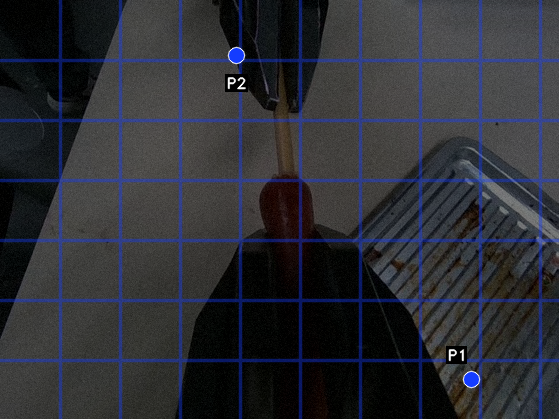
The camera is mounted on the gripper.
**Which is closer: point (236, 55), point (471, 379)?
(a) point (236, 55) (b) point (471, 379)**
a

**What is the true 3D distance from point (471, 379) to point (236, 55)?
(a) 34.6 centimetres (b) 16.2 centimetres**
b

